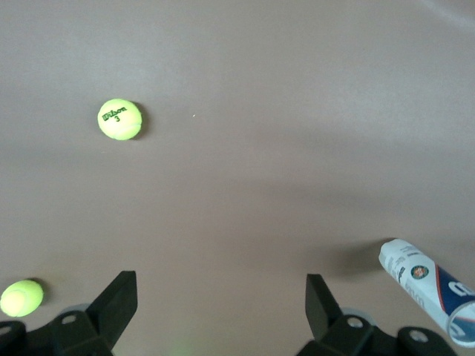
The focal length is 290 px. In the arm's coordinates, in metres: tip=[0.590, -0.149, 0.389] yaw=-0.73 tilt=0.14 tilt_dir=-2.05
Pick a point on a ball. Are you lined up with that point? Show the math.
Ball: at (119, 118)
Where the gripper would land: (226, 167)
Offset right in the picture: about -0.168 m
Offset up in the picture: about 0.096 m
Picture right, in the arm's axes = (cos(yaw), sin(yaw)) = (cos(-0.73), sin(-0.73)) = (0.745, -0.667)
Picture up, in the arm's axes = (-sin(yaw), cos(yaw)) = (0.667, 0.745)
Move = offset right * picture right + offset up * picture up = -0.168 * (0.745, -0.667) + 0.096 * (0.667, 0.745) = (-0.061, 0.184) m
Goal = tip + move = (0.590, -0.149) + (-0.061, 0.184) = (0.529, 0.035) m
Distance to move = sqrt((-0.061)^2 + 0.184^2) = 0.194 m
Lined up (within 0.02 m)? 0.194 >= 0.02, so no
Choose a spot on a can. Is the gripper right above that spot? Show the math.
Can: at (439, 293)
Where the gripper would land: (226, 167)
Offset right in the picture: about 0.325 m
Offset up in the picture: about -0.177 m
Picture right, in the arm's axes = (cos(yaw), sin(yaw)) = (cos(-0.73), sin(-0.73)) = (0.745, -0.667)
Picture up, in the arm's axes = (-sin(yaw), cos(yaw)) = (0.667, 0.745)
Move = offset right * picture right + offset up * picture up = 0.325 * (0.745, -0.667) + (-0.177) * (0.667, 0.745) = (0.124, -0.349) m
Goal = tip + move = (0.590, -0.149) + (0.124, -0.349) = (0.714, -0.498) m
Distance to move = sqrt(0.124^2 + (-0.349)^2) = 0.370 m
Lined up (within 0.02 m)? 0.370 >= 0.02, so no
